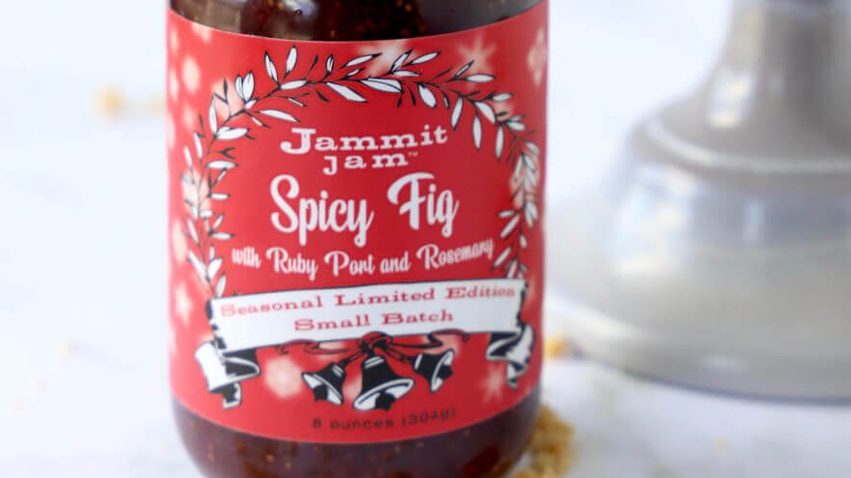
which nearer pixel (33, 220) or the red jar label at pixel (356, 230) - The red jar label at pixel (356, 230)
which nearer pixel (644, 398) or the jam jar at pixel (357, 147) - The jam jar at pixel (357, 147)
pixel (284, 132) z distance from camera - 44.0 centimeters
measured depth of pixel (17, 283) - 55.5 centimeters
